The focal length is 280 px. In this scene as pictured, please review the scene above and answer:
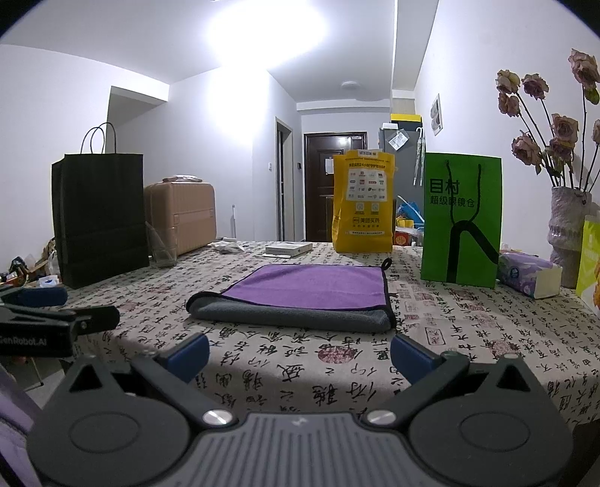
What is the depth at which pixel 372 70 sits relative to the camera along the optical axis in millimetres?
2950

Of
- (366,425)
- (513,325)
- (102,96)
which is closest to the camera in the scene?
(366,425)

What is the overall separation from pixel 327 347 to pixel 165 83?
4203mm

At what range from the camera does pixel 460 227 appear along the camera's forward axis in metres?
0.490

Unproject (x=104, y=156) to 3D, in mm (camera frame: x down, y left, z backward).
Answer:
(-287, 493, -524)

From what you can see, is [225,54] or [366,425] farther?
[225,54]

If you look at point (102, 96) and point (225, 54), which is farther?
point (225, 54)

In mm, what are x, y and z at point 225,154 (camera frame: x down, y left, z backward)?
(-1374, 903, -3020)

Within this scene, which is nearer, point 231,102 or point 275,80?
point 231,102

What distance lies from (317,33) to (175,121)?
2.120 m

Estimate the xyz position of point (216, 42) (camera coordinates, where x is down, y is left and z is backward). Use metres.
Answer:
(-2.487, 0.926, -2.159)

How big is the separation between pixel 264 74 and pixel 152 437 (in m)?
4.005

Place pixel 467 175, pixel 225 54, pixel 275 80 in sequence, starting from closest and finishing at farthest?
1. pixel 467 175
2. pixel 225 54
3. pixel 275 80

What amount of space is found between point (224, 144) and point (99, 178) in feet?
9.235

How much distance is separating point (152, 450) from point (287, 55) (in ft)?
12.148

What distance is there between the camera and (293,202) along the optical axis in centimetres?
463.0

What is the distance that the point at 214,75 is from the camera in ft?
9.202

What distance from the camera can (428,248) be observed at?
53.6cm

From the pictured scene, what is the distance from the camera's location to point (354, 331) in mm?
342

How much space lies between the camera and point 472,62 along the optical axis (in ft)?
3.349

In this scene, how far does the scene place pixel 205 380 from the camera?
276mm

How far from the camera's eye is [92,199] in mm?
516

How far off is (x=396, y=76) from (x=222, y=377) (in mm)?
3912
